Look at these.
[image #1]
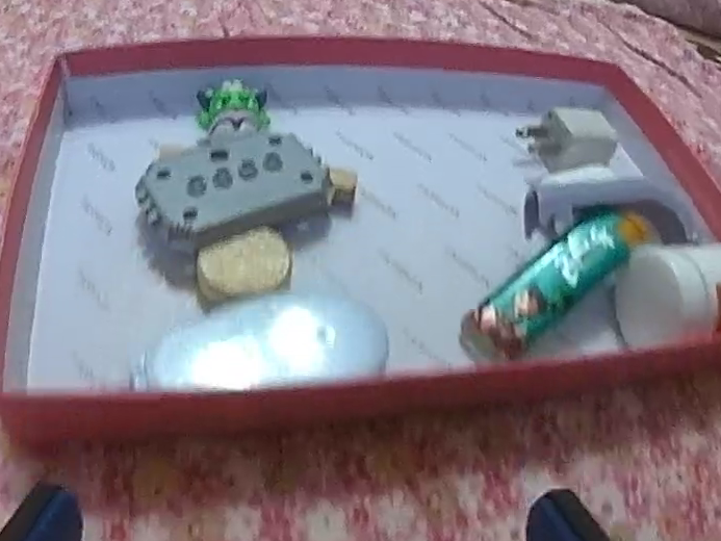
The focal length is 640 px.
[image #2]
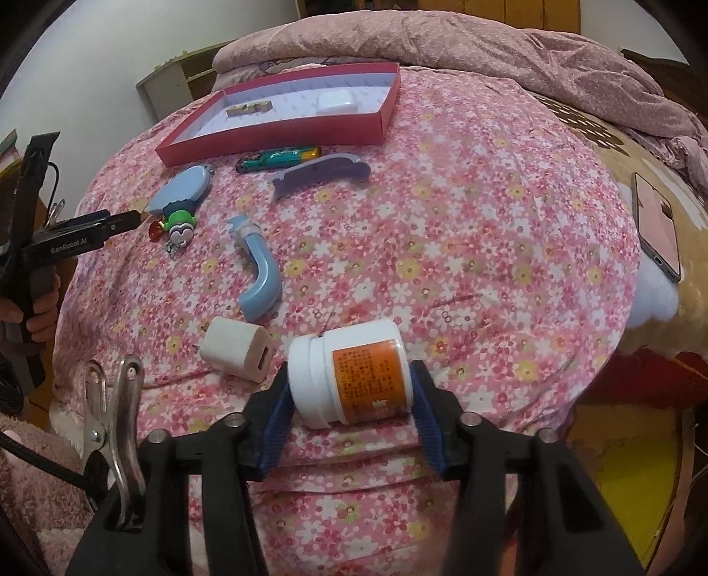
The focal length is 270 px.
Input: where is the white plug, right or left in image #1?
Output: Right
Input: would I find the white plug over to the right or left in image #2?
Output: Left
